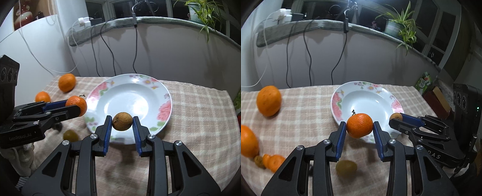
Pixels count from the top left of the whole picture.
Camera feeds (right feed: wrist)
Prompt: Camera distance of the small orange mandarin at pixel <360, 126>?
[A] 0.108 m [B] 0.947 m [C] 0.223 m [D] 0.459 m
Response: [A] 0.108 m

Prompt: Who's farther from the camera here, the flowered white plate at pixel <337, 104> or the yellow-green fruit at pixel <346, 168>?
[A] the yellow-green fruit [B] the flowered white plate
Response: [B] the flowered white plate

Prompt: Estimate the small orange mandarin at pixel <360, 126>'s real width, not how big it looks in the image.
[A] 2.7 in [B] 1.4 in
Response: [B] 1.4 in

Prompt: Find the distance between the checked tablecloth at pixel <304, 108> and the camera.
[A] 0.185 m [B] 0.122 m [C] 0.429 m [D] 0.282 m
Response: [A] 0.185 m

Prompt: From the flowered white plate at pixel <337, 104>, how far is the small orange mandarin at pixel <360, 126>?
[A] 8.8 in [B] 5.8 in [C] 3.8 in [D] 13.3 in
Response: [C] 3.8 in

